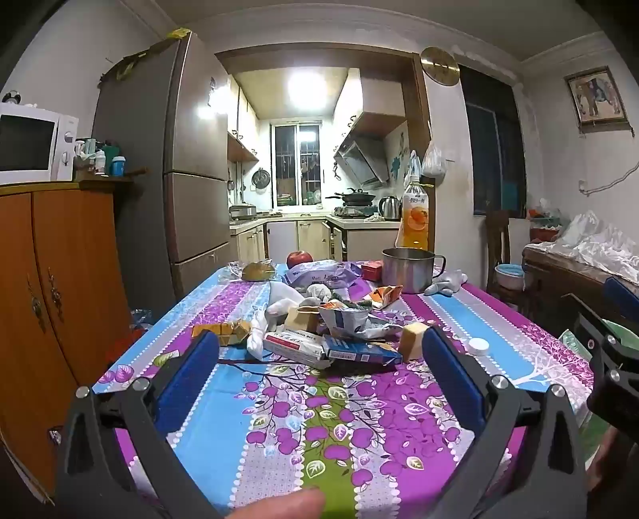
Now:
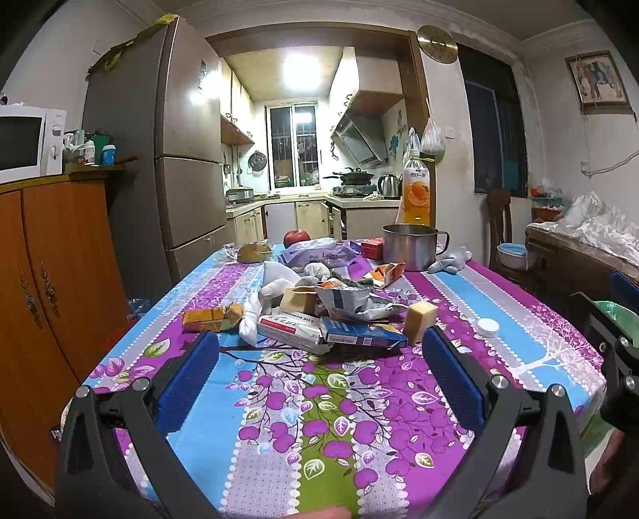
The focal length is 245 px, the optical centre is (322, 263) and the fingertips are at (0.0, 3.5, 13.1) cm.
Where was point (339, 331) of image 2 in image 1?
[340, 348]
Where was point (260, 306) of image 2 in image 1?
[266, 323]
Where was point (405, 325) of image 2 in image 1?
[400, 344]
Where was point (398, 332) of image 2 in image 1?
[393, 350]
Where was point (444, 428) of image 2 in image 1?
[433, 435]
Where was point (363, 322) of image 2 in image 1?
[362, 340]
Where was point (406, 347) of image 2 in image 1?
[401, 363]
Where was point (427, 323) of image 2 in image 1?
[420, 343]
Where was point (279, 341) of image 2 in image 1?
[283, 356]
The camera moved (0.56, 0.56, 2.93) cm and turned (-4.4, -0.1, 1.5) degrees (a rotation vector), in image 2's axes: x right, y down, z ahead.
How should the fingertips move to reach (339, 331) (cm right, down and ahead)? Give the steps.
Same point in image 1: (340, 348)
Lens distortion: small
Without the rotation = (340, 348) rotated by (4.4, 0.1, -1.5) degrees = (342, 327)
Parallax in y = 327 - 331 = -4 px, too small to triangulate
Depth by eye ≈ 26.8 cm
Right of the camera ≈ 2.0 cm
Down from the camera ≈ 7.6 cm
Offset = (right, down, depth) - fingertips = (2.0, 7.6, 26.8) - (0.0, 3.5, 13.1) = (2.0, 4.1, 13.7) cm
Would closing now pinch that exact spot? no
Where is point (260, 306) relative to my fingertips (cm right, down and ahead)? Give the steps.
Same point in image 1: (266, 323)
Lens distortion: small
Without the rotation = (266, 323) rotated by (4.4, 0.1, -1.5) degrees = (269, 305)
Parallax in x = 269 - 260 = 9 px, too small to triangulate
Depth by eye ≈ 34.5 cm
Right of the camera ≈ -9.0 cm
Down from the camera ≈ 6.2 cm
Offset = (right, down, depth) - fingertips = (-9.0, 6.2, 34.5) - (0.0, 3.5, 13.1) = (-9.0, 2.7, 21.4) cm
Would closing now pinch that exact spot? no
